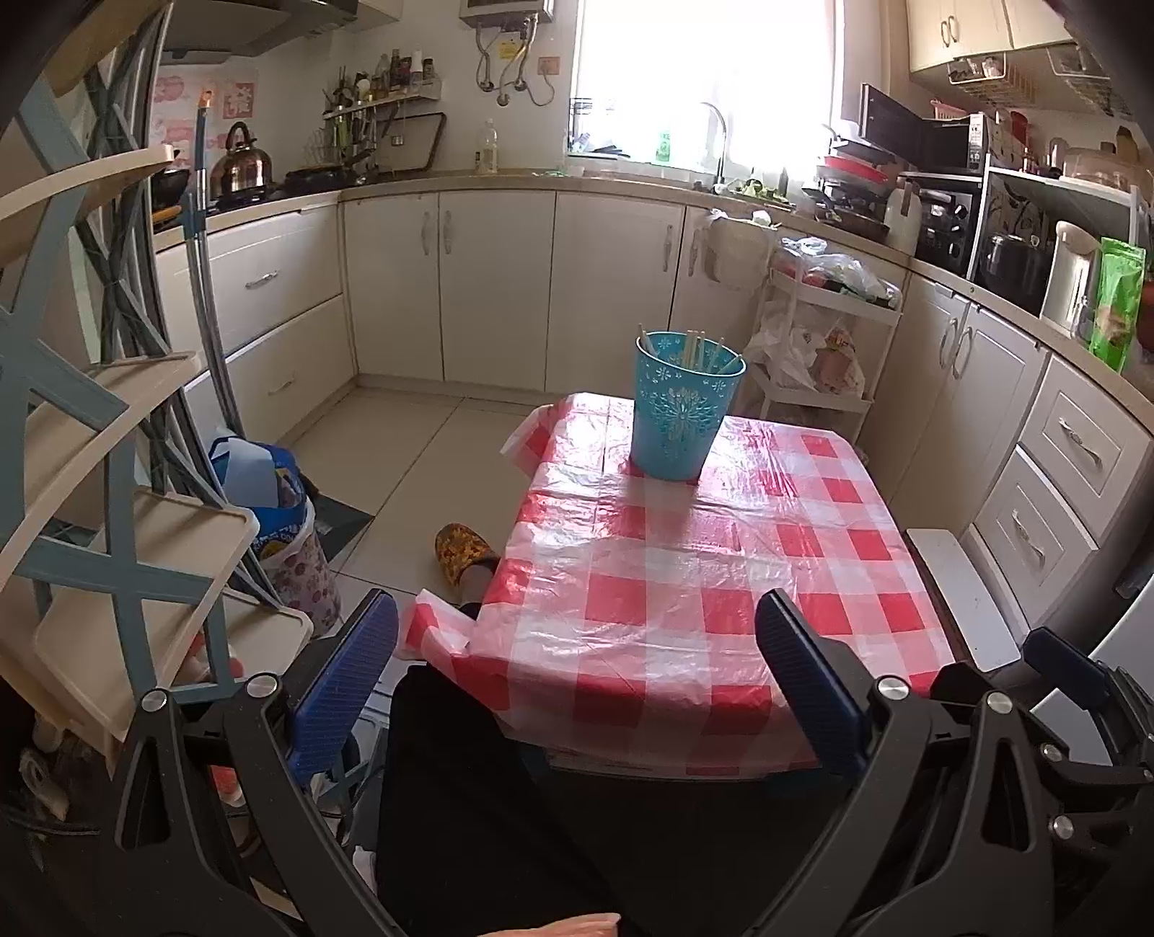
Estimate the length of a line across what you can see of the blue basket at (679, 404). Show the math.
Actual size ~ 11.1 cm
Edges: (635, 404), (727, 409)
Apparent size = sqrt((727 - 635)**2 + (409 - 404)**2) = 92 px
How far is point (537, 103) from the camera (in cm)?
130.1
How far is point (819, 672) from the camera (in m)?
0.07
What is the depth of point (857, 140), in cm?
99.4
